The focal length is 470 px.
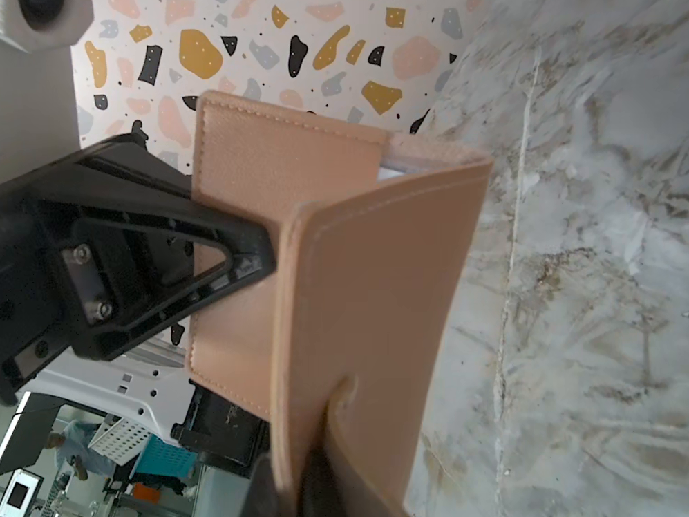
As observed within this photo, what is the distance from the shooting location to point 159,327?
0.519 ft

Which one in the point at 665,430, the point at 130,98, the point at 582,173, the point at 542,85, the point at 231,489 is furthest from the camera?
the point at 231,489

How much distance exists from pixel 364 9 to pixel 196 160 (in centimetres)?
52.8

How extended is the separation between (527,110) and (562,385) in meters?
0.22

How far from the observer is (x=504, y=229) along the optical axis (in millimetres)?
374

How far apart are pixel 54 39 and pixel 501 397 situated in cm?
30.3

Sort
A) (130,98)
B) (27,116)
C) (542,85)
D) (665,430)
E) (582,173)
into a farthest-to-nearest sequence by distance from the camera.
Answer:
(130,98)
(542,85)
(582,173)
(665,430)
(27,116)

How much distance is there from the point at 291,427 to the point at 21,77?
0.15 m

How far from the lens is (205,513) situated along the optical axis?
848 millimetres

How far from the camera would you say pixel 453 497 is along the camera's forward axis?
0.33m

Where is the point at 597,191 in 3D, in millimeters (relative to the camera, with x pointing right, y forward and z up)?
(155, 305, 40)

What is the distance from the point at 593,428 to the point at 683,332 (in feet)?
0.20

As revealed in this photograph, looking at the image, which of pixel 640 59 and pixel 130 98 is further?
pixel 130 98

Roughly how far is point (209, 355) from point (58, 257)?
0.207 ft

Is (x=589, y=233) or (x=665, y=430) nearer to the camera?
(x=665, y=430)

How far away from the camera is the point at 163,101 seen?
2.069ft

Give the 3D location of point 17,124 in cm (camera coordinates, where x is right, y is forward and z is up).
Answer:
(-11.6, 15.0, 4.4)

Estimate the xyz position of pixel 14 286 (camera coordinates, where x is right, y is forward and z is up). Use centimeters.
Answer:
(-11.0, 14.5, -0.9)

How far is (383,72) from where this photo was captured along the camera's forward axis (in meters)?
0.63

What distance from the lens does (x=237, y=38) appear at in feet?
1.96

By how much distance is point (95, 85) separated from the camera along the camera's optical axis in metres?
0.61

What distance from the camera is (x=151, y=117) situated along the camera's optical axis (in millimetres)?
641

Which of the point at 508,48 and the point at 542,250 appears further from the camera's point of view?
the point at 508,48
